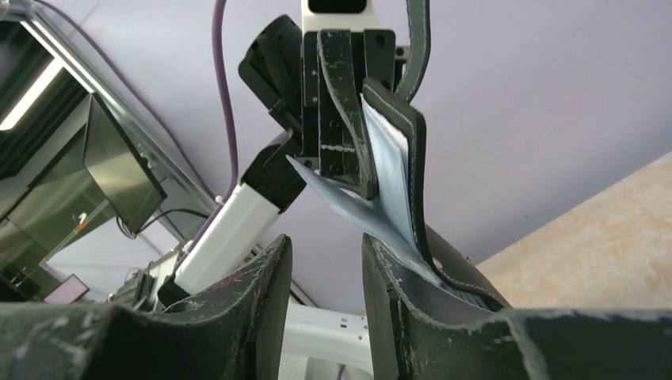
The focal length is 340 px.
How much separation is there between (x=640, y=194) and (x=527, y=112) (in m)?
0.22

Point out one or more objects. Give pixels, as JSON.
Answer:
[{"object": "grey card", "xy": [341, 198]}]

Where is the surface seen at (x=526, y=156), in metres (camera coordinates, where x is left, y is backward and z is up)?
(-0.367, -0.656, 0.069)

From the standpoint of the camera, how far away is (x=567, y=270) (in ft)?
1.75

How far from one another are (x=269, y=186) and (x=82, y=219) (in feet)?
13.07

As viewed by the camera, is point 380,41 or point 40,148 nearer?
point 380,41

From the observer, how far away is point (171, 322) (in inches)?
1.64

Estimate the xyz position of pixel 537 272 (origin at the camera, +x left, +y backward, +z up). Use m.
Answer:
(-0.337, -0.568, -0.135)

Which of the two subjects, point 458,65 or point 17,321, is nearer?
point 17,321

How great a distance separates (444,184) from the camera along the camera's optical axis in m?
0.69

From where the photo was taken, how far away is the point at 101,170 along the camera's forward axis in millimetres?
702

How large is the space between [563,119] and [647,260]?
11.05 inches

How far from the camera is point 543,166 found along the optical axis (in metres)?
0.66

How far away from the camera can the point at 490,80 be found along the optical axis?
618mm

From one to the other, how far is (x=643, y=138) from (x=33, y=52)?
3518 mm

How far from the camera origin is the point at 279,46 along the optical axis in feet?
0.97

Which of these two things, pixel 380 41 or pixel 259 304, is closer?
pixel 259 304

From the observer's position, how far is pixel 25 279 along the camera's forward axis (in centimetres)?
395.3
